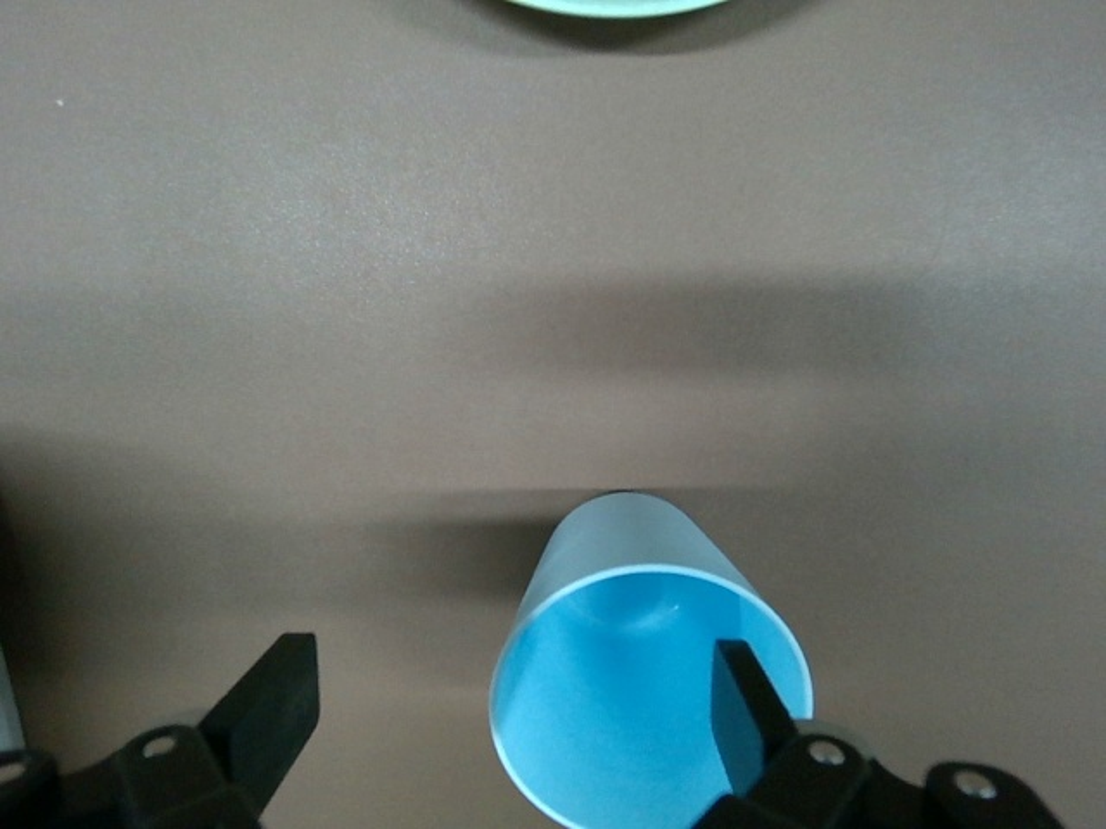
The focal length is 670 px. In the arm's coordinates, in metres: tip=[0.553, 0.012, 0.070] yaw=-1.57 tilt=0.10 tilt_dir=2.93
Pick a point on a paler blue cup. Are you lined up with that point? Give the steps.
Paler blue cup: at (600, 683)
Where the gripper would land: (517, 665)
Offset right in the picture ≈ 0.022 m
Offset up in the picture ≈ -0.035 m
Picture right, in the arm's axes = (cos(yaw), sin(yaw)) = (cos(-1.57), sin(-1.57)) = (0.001, -1.000)
Picture up, in the arm's axes = (-sin(yaw), cos(yaw)) = (1.000, 0.001)
Move = offset right * picture right + offset up * picture up = 0.022 * (0.001, -1.000) + (-0.035) * (1.000, 0.001) = (-0.035, -0.022) m
Goal = tip + move = (0.553, 0.012) + (-0.035, -0.022) = (0.518, -0.010) m
Distance to move = sqrt((-0.035)^2 + (-0.022)^2) = 0.041 m
Lined up (within 0.02 m)? 0.041 >= 0.02, so no
